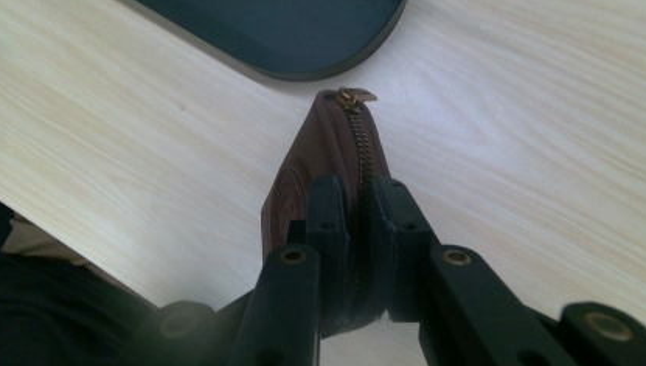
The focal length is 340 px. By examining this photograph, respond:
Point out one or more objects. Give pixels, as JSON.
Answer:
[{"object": "dark brown zippered leather pouch", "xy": [322, 163]}]

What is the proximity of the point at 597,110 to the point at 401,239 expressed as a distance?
8.77 inches

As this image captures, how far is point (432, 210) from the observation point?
9.40 inches

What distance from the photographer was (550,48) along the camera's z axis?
219 millimetres

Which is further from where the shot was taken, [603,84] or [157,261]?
[157,261]

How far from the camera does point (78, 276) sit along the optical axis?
33.5 cm

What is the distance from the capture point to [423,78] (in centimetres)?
23.1

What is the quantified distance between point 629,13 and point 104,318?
18.84 inches

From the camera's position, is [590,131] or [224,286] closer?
[590,131]

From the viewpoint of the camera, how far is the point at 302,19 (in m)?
0.23

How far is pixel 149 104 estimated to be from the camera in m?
0.26

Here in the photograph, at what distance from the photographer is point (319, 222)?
0.08m

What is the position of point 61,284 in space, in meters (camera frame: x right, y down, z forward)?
(-0.258, 0.101, 0.332)

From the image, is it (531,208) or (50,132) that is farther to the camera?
(50,132)

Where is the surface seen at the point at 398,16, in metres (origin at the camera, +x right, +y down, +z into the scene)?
(0.050, -0.111, 0.222)

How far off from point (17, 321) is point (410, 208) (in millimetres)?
408

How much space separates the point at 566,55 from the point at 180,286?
0.32 m

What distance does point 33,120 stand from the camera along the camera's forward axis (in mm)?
274
